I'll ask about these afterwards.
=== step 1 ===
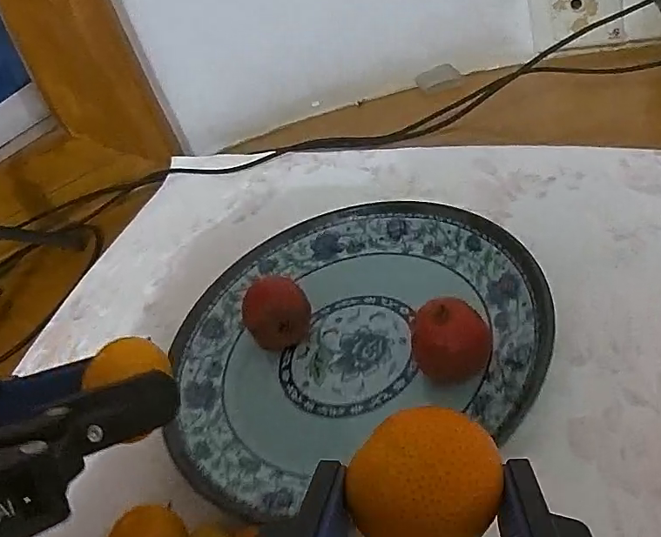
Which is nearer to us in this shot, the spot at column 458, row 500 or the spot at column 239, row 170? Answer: the spot at column 458, row 500
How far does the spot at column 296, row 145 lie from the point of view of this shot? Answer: 414 mm
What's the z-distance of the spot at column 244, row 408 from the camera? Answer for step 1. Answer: 229 mm
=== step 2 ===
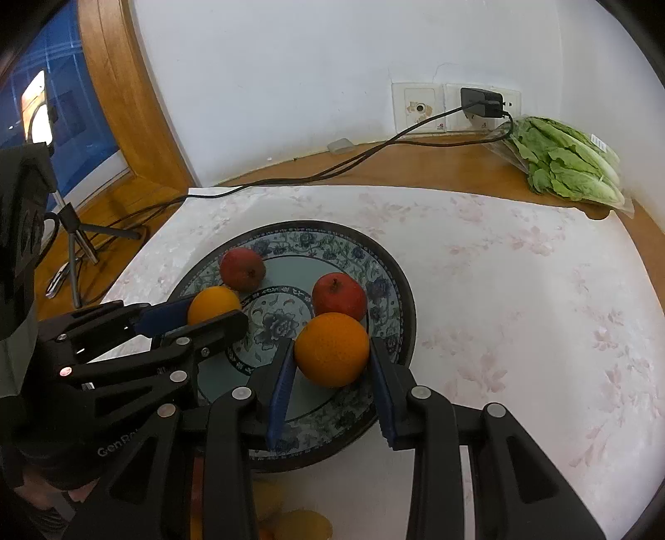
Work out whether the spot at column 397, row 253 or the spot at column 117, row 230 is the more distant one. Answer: the spot at column 117, row 230
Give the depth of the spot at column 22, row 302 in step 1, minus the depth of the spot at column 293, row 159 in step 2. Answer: 63 mm
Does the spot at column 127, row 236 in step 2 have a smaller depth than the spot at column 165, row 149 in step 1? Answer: yes
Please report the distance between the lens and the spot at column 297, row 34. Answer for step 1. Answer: 429 mm
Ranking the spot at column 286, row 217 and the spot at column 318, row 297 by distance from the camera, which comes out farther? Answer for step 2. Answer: the spot at column 286, row 217
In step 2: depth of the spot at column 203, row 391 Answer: 132 mm
